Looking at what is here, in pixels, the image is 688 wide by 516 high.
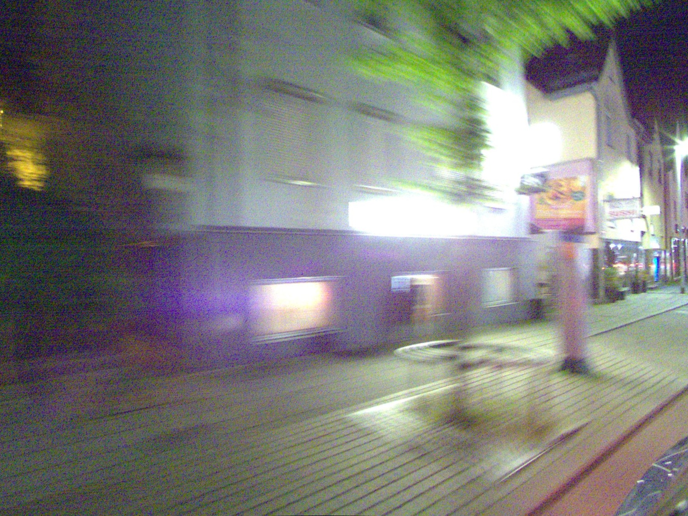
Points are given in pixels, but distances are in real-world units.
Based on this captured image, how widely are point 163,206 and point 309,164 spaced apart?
7.60 ft

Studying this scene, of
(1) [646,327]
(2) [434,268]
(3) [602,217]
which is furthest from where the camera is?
(3) [602,217]

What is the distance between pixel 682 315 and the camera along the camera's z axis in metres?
11.7

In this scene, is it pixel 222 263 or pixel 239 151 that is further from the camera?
pixel 239 151

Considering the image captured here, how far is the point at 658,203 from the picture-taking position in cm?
2184

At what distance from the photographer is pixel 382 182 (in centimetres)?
771

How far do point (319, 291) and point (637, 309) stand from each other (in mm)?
10558

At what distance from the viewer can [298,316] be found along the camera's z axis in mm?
6698

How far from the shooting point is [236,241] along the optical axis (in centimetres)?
565

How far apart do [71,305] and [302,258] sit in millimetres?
3003

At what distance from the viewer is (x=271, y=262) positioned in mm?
5976

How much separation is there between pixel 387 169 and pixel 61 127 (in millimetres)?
5084

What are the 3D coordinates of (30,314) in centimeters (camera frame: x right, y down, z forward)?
(-349, 60, 459)

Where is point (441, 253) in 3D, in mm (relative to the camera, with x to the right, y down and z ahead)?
(1931, -96, 8590)

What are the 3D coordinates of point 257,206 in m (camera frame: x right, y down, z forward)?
(-1.24, -0.72, 6.05)

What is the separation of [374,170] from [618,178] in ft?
47.0

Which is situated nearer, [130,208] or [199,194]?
[199,194]

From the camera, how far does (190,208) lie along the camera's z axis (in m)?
5.76

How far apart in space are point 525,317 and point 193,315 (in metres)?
8.35

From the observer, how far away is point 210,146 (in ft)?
18.3

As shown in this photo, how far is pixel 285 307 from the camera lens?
20.3ft

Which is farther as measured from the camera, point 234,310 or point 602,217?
point 602,217

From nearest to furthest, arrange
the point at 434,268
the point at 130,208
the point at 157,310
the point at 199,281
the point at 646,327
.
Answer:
the point at 199,281 → the point at 157,310 → the point at 130,208 → the point at 434,268 → the point at 646,327
